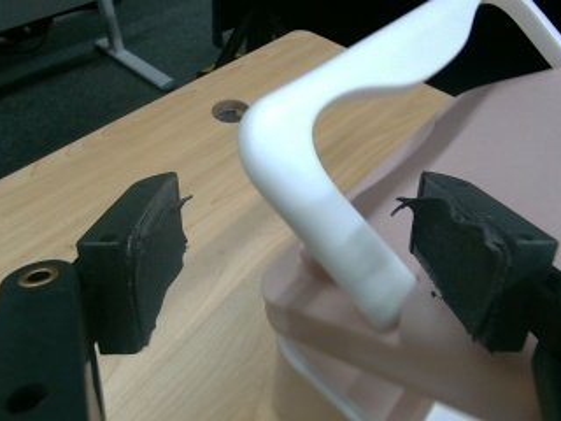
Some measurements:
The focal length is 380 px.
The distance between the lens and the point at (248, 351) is 0.30 m.
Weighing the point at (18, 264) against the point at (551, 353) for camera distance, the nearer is the point at (551, 353).
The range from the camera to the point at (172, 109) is 0.49 m.
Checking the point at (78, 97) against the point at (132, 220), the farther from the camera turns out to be the point at (78, 97).
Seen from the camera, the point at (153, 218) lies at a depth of 0.09 m.
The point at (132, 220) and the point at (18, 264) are 0.32 m apart.
